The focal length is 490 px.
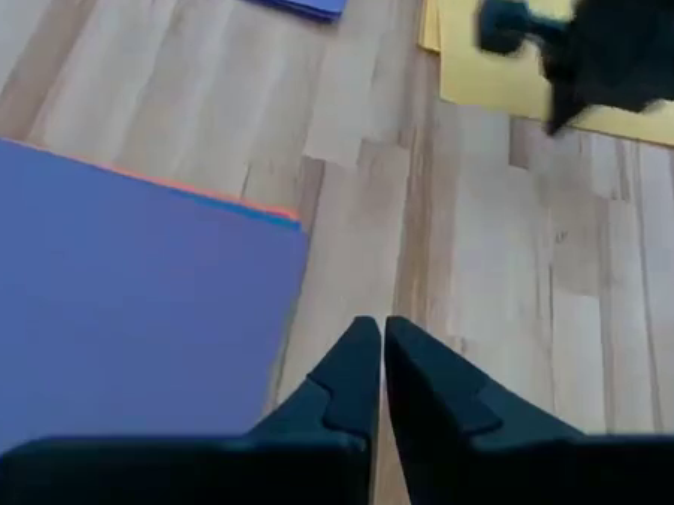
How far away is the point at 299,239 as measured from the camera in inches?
14.02

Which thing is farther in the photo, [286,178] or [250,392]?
[286,178]

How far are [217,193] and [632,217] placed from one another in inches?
14.52

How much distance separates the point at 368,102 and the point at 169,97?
162mm

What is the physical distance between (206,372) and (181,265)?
0.246 feet

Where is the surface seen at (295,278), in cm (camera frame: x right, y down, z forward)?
(-3.0, 1.9, 34.5)

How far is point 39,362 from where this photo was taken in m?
0.290

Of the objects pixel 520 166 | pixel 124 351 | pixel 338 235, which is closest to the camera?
pixel 124 351

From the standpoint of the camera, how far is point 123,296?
1.033ft

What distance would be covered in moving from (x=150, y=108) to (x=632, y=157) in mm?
441

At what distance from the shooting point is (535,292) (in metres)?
0.387

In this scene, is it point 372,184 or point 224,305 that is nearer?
point 224,305

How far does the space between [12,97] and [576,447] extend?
0.418 metres

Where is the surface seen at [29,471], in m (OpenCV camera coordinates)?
(-0.022, 0.016, 0.035)

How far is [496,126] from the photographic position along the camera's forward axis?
44.1 cm

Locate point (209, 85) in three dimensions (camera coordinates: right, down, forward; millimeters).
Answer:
(-101, -133, 388)

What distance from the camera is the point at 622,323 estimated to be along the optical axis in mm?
395

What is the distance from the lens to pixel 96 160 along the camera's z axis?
344 millimetres

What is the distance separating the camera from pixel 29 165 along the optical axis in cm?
33.2

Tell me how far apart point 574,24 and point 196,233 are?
0.302 m

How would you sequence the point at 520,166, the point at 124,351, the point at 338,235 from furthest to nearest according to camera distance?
the point at 520,166 → the point at 338,235 → the point at 124,351

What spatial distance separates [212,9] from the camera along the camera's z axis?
0.417m
